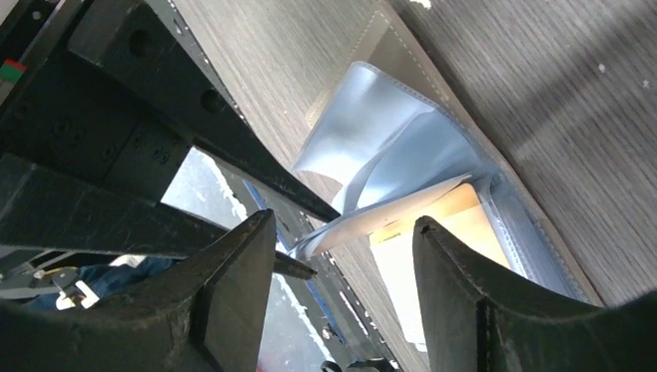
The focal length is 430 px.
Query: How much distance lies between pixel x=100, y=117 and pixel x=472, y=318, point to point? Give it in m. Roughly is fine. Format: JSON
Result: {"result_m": 0.12}
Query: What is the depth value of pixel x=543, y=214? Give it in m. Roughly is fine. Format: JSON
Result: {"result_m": 0.15}
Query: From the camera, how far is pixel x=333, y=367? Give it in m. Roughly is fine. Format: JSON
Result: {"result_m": 0.35}
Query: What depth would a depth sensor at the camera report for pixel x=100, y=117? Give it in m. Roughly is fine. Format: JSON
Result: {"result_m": 0.14}
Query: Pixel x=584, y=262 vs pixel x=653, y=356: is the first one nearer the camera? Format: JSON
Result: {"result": false}
